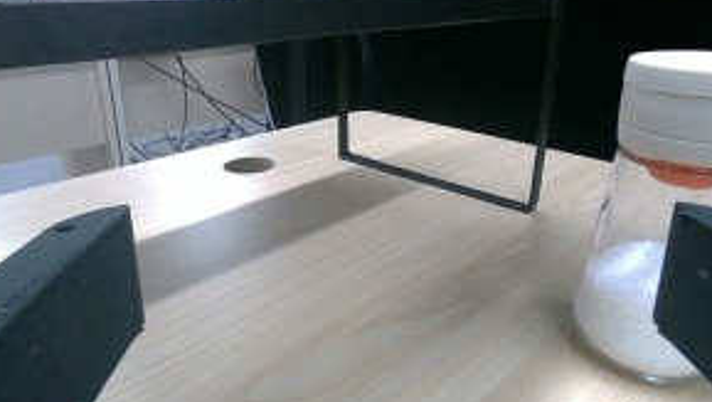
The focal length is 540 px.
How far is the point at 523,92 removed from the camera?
120.8 centimetres

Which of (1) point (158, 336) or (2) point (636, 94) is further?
(1) point (158, 336)

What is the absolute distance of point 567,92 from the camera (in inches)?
44.80

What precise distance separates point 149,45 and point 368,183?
1.066 feet

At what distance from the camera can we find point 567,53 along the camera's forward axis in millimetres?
1115

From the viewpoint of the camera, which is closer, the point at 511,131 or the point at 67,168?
the point at 511,131

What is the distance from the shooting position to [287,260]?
346mm

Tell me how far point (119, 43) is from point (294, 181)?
1.068 feet

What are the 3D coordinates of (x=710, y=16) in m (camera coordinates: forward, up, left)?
(0.927, 0.325, -0.624)

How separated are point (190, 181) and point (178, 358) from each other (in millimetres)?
248

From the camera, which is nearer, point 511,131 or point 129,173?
point 129,173

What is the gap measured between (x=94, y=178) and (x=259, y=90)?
1.548 meters

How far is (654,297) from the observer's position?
224 millimetres

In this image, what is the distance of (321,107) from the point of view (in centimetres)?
159.2

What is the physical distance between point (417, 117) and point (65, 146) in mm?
1031

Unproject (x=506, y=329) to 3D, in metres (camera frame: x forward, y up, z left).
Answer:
(0.280, -0.066, -0.078)

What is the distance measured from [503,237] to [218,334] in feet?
0.677

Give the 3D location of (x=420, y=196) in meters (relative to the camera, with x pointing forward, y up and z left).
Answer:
(0.451, 0.004, -0.054)

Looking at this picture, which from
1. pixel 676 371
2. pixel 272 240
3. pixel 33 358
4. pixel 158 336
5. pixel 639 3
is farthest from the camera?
pixel 639 3

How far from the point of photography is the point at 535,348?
0.265 metres

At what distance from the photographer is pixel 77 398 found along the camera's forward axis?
72mm

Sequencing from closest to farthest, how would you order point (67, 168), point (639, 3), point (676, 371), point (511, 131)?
point (676, 371) < point (639, 3) < point (511, 131) < point (67, 168)

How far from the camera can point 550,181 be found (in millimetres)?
484
